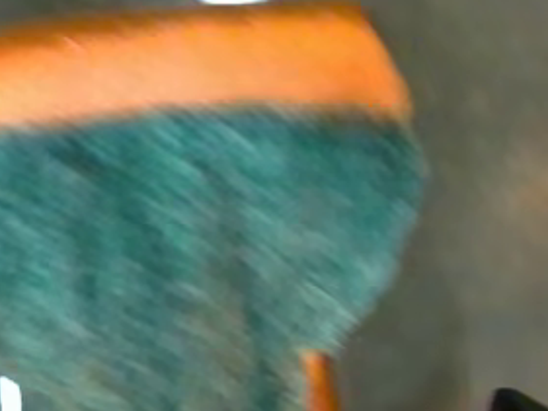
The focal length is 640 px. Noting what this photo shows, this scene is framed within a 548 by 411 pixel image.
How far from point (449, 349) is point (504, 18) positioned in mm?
55

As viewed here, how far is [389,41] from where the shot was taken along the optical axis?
86 millimetres

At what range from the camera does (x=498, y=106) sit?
9.4 cm

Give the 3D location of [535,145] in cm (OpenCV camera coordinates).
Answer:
(3.7, -0.9, 9.8)

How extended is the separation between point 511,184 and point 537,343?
0.108ft

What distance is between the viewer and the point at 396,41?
0.284 ft

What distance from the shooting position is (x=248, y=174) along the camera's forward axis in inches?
2.48

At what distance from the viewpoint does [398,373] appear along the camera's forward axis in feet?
0.37

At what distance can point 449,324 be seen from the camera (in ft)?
0.36

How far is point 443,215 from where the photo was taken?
0.10m

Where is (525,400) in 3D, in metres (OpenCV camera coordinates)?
(0.034, 0.027, 0.093)

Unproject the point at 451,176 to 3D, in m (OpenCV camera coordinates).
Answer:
(0.025, -0.004, 0.098)

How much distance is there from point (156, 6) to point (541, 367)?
91mm

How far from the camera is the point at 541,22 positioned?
8.9cm

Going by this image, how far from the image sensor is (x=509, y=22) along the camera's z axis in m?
0.09
